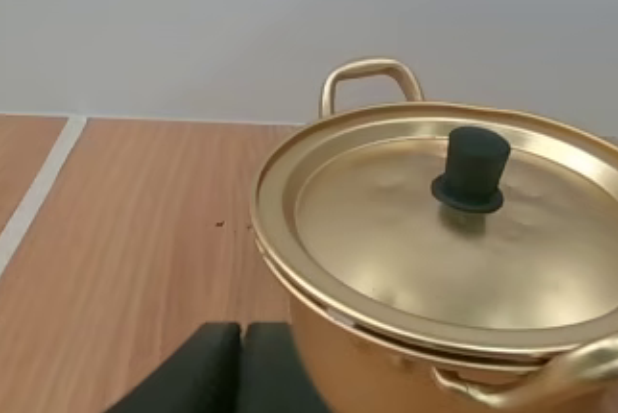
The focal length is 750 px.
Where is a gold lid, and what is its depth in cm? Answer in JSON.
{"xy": [592, 248], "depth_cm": 26.7}
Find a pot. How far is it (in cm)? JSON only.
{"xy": [486, 266], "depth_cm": 25.4}
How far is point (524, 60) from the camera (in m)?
0.475
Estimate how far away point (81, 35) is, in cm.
46.3
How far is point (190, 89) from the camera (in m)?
0.482
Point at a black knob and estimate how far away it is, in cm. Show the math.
Location: (476, 156)
Edges: (464, 209), (477, 128)
Apparent size = √((477 − 464)² + (209 − 128)²) = 82 px
True size ≈ 3.1 cm
Depth = focal length × true size / apparent size = 750 × 3.1 / 82 = 28.4 cm
